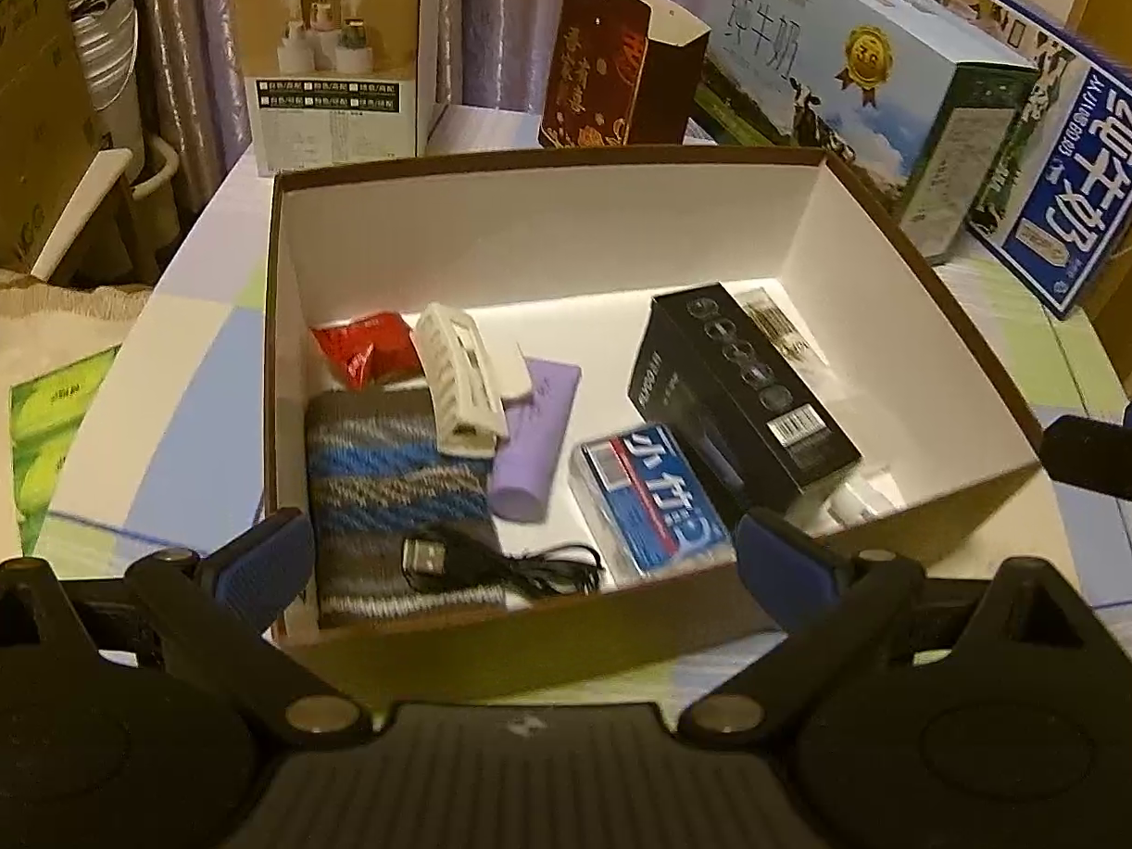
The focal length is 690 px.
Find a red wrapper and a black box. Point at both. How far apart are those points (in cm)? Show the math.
Red wrapper: pixel (366, 351), depth ≈ 37.5 cm
Black box: pixel (710, 373), depth ≈ 32.5 cm
Offset across the image ≈ 17.8 cm
Depth offset = 37.5 − 32.5 = 5.0 cm
Straight-line distance = √(offset across the image² + depth offset²) = √(17.8² + 5.0²) = 18.5 cm
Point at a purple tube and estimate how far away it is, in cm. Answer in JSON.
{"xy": [525, 461], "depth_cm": 34.6}
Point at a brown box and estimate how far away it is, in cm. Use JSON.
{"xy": [628, 50], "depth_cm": 44.4}
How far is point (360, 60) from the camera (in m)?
0.450
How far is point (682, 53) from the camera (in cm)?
45.3
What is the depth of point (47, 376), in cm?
59.0
